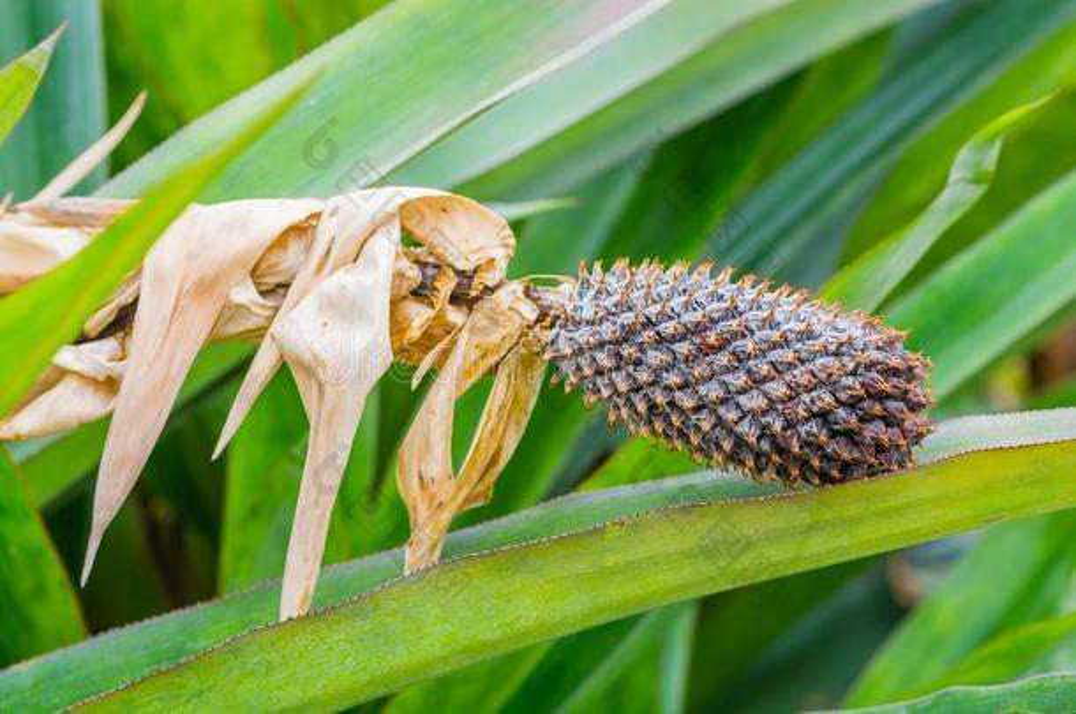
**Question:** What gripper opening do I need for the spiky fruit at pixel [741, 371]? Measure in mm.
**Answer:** 57 millimetres

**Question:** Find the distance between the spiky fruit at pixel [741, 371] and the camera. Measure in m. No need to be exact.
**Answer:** 0.61 metres

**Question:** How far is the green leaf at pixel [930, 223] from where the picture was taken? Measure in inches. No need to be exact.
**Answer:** 27 inches

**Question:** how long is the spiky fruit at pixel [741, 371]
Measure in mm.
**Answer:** 120 millimetres

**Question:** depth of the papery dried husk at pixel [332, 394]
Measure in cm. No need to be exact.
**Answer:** 59 centimetres

